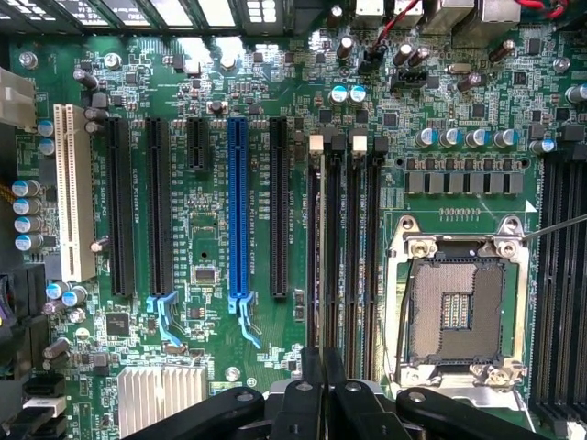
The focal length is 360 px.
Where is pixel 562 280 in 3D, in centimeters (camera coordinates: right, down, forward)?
(14.7, 3.0, 19.4)

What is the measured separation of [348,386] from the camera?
10.4 centimetres

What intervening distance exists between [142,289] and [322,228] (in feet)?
0.33

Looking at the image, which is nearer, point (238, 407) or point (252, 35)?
point (238, 407)

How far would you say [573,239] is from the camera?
0.19 m

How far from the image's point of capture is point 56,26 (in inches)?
6.81

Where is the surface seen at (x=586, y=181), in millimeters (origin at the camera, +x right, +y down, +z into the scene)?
(155, -23, 188)

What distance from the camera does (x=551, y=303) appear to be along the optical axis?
0.20m

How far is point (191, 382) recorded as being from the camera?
190mm

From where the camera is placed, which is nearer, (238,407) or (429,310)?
(238,407)

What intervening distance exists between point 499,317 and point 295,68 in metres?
0.17

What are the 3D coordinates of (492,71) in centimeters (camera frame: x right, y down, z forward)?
(10.4, -7.9, 18.6)

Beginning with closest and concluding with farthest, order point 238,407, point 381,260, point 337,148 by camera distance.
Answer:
1. point 238,407
2. point 337,148
3. point 381,260

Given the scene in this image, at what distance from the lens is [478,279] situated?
194 mm

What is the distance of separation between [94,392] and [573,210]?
0.913 ft

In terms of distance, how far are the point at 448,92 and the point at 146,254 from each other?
180 mm

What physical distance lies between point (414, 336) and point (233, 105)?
156mm

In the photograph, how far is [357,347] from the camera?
19.6 cm

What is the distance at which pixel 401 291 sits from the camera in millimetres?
194

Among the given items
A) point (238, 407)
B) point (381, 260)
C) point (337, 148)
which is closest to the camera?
point (238, 407)

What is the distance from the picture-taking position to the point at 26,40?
0.592 feet

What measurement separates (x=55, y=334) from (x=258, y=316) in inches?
4.36

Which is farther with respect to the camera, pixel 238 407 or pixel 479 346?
pixel 479 346
